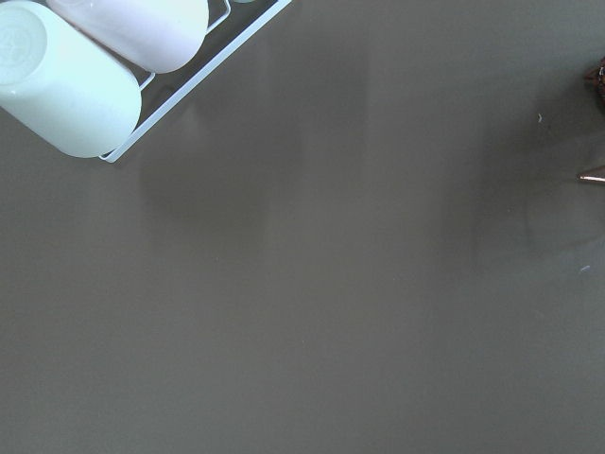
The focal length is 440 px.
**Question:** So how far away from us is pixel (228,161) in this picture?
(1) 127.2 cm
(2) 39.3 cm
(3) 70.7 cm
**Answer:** (2) 39.3 cm

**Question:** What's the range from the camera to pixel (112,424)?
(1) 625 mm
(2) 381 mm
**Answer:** (2) 381 mm

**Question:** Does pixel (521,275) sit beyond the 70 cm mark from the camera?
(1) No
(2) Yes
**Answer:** (1) No

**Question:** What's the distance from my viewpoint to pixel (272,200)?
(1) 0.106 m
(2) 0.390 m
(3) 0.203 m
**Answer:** (2) 0.390 m

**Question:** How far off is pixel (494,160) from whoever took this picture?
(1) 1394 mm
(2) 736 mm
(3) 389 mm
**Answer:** (3) 389 mm

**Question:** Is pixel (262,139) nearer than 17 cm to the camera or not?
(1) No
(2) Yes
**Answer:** (1) No

